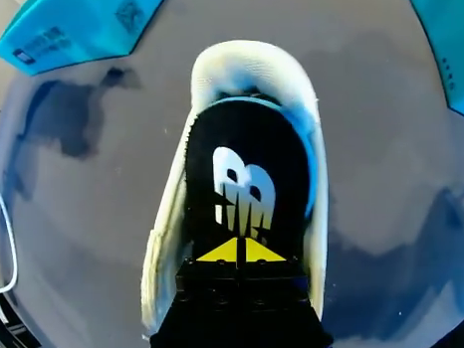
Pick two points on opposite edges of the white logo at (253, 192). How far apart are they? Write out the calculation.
Physical size: about 2.7 cm
Edges: (216, 192), (275, 192)
Apparent size = 275 - 216 = 59 px
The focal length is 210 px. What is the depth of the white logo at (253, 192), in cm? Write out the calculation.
Distance from the camera = focal length * physical size / apparent size = 210 * 2.7 / 59 = 9.6 cm
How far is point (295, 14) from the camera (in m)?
0.20
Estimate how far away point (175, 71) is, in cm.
20.0
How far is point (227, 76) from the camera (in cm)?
6.8
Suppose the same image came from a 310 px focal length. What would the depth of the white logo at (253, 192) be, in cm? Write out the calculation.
Distance from the camera = focal length * physical size / apparent size = 310 * 2.7 / 59 = 14.2 cm
